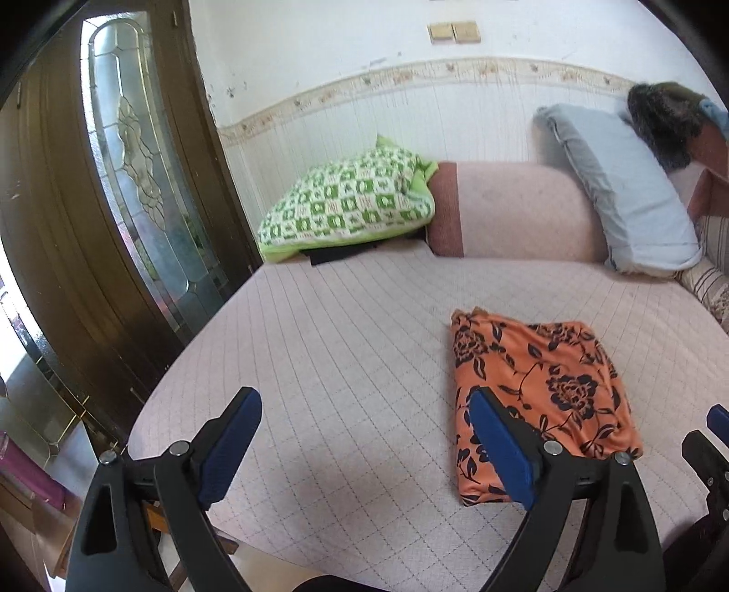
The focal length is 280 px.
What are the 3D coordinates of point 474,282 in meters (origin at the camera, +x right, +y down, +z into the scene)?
(0.247, -0.068, 0.587)

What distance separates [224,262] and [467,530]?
1214 millimetres

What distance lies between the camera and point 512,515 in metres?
0.214

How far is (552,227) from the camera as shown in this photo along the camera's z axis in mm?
579

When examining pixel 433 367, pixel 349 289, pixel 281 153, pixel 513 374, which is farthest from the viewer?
pixel 281 153

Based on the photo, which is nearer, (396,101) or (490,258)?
(490,258)

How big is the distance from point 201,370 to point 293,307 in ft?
0.842

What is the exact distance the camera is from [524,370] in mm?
303

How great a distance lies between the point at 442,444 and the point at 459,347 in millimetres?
133

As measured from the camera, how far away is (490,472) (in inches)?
8.62

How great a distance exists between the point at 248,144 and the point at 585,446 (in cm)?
141.5

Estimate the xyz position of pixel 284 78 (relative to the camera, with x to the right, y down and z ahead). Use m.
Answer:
(-0.311, -0.922, 0.778)

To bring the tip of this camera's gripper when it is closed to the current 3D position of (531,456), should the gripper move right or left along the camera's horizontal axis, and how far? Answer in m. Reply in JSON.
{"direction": "right", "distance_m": 0.050}

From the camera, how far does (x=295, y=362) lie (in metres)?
0.485

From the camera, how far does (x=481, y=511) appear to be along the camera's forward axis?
0.230 m

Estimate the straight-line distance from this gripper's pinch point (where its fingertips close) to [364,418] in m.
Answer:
0.263

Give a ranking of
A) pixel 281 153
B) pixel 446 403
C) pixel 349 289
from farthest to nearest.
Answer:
pixel 281 153 → pixel 349 289 → pixel 446 403

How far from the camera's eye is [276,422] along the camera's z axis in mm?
384

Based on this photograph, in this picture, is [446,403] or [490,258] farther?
[490,258]

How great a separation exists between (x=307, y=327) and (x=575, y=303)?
0.561m

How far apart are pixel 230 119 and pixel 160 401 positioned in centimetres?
117.8

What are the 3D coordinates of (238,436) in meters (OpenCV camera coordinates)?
(-0.045, 0.045, 0.087)

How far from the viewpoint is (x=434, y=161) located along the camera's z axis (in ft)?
2.666

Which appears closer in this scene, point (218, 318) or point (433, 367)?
point (433, 367)

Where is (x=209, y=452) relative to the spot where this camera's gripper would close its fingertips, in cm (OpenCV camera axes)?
(-4.6, 0.7, -6.3)

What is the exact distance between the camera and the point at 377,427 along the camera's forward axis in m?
0.352

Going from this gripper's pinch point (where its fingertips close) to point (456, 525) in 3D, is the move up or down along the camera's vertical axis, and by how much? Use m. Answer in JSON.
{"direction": "down", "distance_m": 0.195}
